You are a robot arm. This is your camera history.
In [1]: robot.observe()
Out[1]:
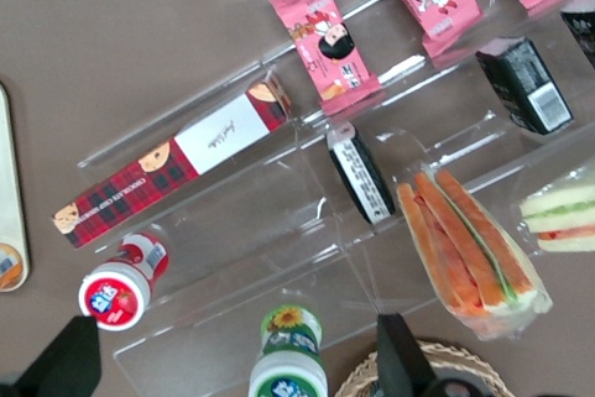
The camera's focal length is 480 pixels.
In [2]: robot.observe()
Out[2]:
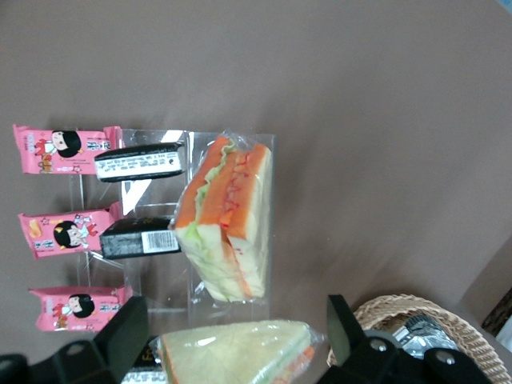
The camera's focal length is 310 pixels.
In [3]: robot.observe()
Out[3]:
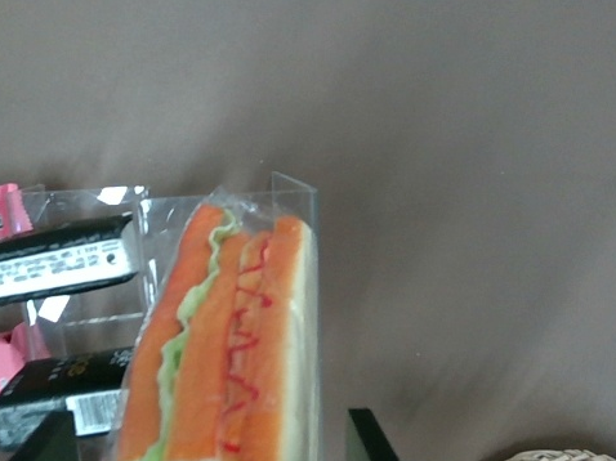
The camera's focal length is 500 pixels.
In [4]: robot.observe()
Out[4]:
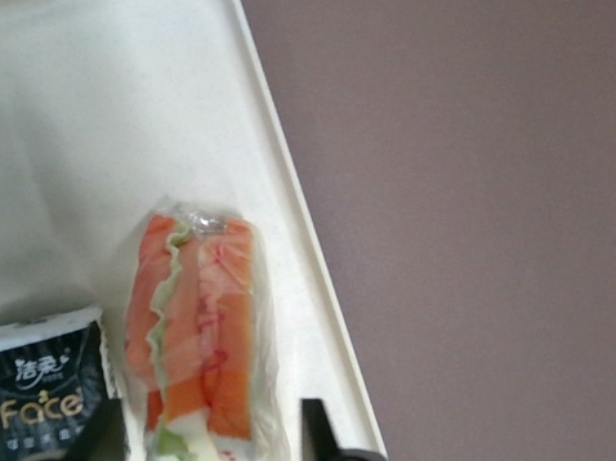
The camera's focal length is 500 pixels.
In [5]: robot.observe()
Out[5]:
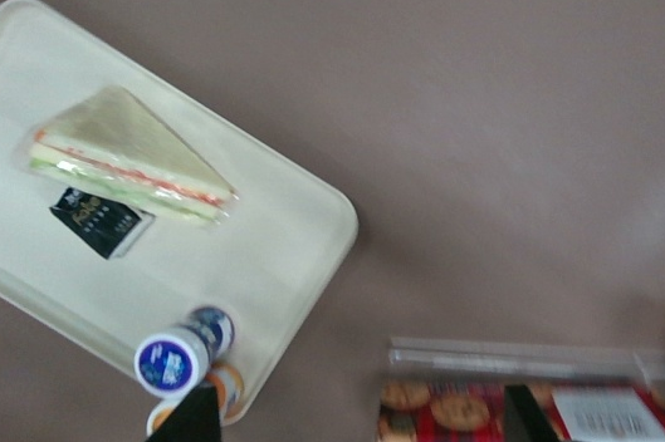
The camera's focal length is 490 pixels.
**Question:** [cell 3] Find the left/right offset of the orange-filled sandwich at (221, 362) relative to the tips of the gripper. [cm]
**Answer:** It comes to 0.3 cm right.

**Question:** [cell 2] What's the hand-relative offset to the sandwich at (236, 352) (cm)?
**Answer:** Roughly 1.0 cm left, 9.4 cm down and 9.2 cm forward.

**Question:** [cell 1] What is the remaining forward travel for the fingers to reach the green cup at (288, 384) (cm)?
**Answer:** That'd be 15.3 cm.

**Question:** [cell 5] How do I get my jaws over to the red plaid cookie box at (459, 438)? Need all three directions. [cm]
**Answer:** Should be 5.6 cm right, 13.3 cm down and 19.0 cm forward.

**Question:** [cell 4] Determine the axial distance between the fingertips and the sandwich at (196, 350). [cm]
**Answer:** Roughly 2.6 cm.

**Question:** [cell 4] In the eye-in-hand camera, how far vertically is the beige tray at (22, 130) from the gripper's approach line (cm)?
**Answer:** It's 9.5 cm up.

